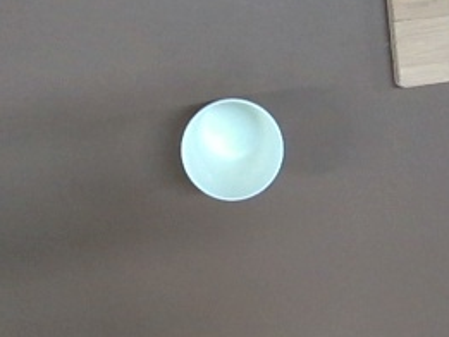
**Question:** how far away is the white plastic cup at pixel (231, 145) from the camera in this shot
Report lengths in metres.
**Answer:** 0.569 m

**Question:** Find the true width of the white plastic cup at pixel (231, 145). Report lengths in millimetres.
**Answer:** 79 mm

